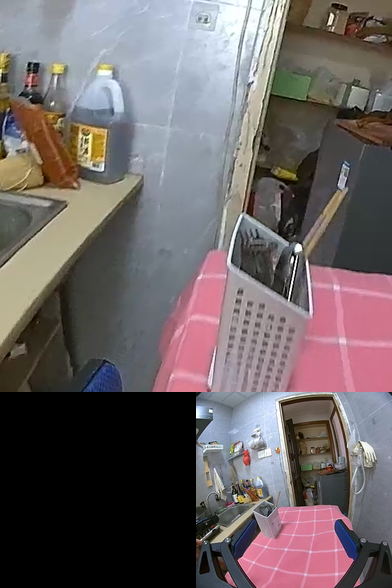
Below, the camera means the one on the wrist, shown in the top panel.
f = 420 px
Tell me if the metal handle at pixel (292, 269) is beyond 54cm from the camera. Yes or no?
No
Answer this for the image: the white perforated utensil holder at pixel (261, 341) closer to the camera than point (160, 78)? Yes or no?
Yes
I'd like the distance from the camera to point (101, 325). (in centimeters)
Approximately 115cm.
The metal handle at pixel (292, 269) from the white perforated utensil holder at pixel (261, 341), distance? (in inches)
Close to 4in.
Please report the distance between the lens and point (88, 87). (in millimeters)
The depth is 891mm.
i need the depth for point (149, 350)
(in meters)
1.16m.
